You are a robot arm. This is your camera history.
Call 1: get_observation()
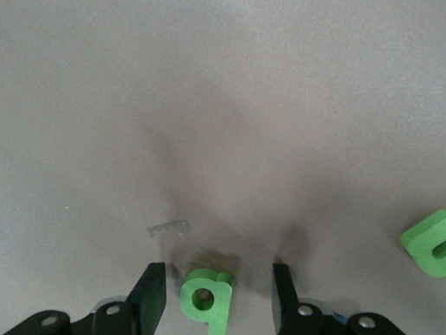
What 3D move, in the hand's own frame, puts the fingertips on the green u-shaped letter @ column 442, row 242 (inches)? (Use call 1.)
Shift 3.9 inches to the right, 1.2 inches up and 0.7 inches back.
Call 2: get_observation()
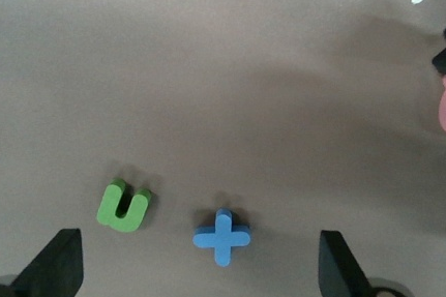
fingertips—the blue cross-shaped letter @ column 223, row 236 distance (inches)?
I estimate 1.8 inches.
